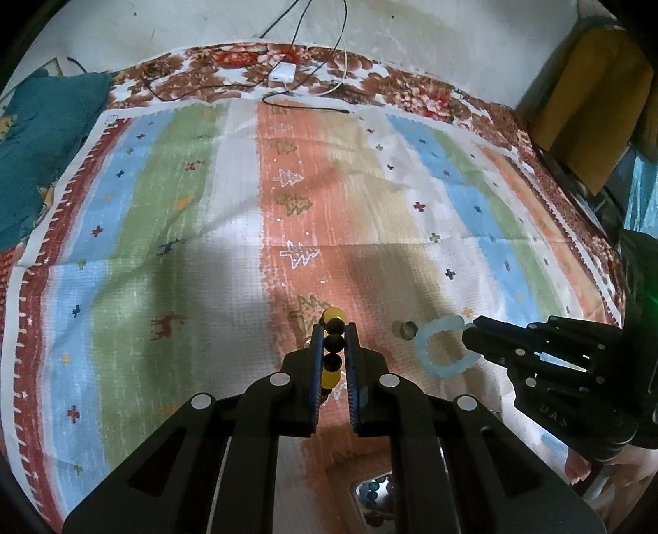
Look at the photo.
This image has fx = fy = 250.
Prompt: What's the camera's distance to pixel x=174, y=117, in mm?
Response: 363 mm

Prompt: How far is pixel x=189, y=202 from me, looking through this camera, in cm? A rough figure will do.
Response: 27 cm

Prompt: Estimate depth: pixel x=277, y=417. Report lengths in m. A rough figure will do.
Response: 0.07 m

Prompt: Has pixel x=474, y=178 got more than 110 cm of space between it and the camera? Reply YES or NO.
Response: NO

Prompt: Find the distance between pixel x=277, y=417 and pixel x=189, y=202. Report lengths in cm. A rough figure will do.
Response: 29 cm

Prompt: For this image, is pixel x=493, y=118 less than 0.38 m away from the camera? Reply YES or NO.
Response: NO

